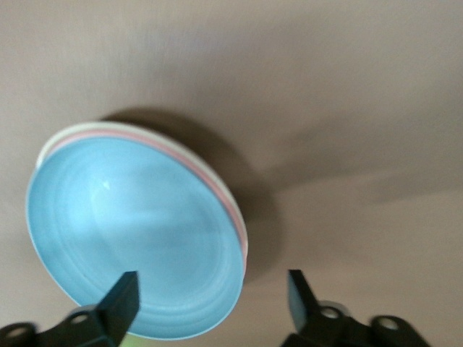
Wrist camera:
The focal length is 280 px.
### Could you tell me the side and height adjustment to line the gripper up with the beige plate seen at <61, 140>?
left by 4.7 in / up by 3.1 in

### Would the gripper still be short of the beige plate seen at <61, 140> after advancing 5 in in the direction it points? Write 1 for yes and 0 for no.
0

